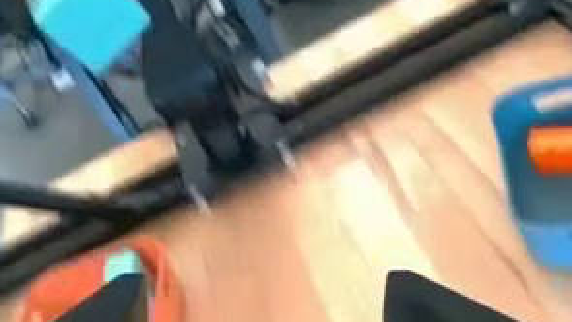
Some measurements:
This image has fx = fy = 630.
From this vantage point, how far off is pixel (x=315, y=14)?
The camera is 102.2 in from pixel (x=315, y=14).
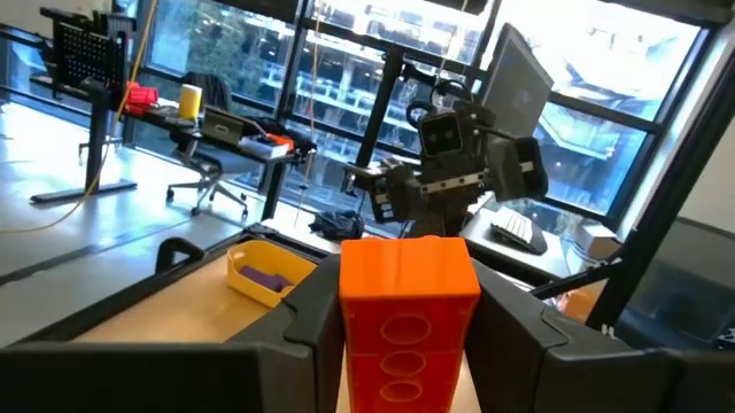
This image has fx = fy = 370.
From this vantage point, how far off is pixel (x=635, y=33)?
The camera is 117.9 in from pixel (x=635, y=33).
